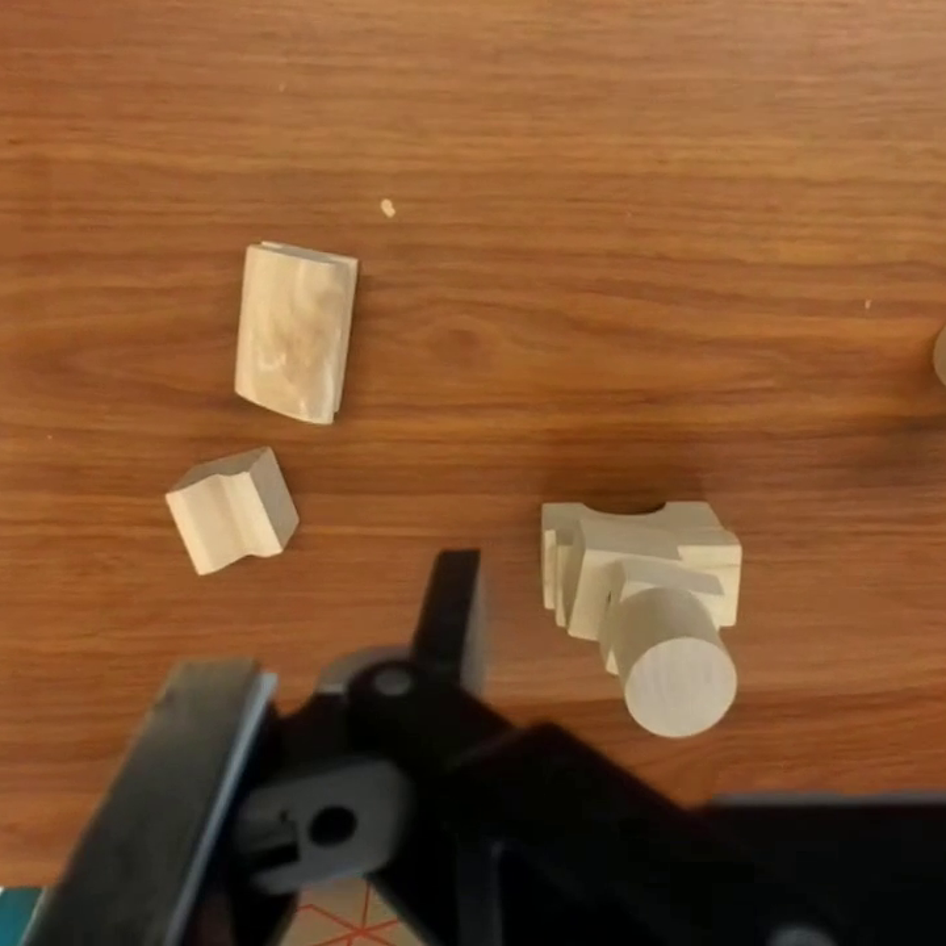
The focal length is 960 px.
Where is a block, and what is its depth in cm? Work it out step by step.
Position in the image: (233, 503)
Edges: (180, 532), (286, 490)
Span in the image = sqrt((286 - 180)^2 + (532 - 490)^2) = 114 px
True span: about 3.7 cm
Depth = focal length * true span / span in the image = 960 * 3.7 / 114 = 31.2 cm
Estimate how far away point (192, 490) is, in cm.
31.9
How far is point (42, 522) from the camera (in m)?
0.348
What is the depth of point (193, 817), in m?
0.090
